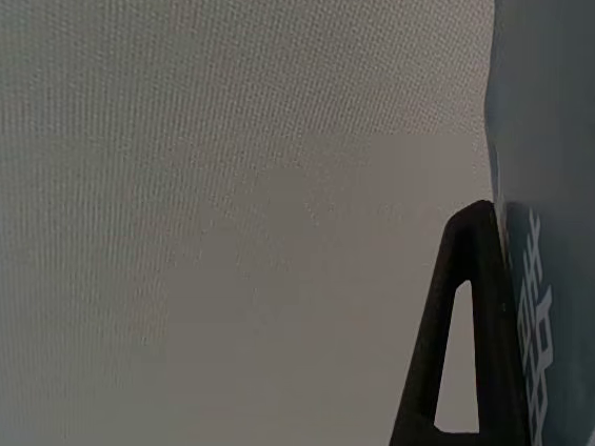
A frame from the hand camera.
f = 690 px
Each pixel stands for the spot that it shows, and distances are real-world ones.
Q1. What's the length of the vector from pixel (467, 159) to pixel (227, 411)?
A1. 147 millimetres.

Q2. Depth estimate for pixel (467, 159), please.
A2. 222 millimetres.

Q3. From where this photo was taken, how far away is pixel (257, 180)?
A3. 210 millimetres.

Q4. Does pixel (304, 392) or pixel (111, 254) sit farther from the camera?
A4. Pixel (304, 392).

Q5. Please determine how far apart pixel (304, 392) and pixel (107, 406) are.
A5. 76 millimetres.

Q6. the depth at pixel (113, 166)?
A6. 197 millimetres.

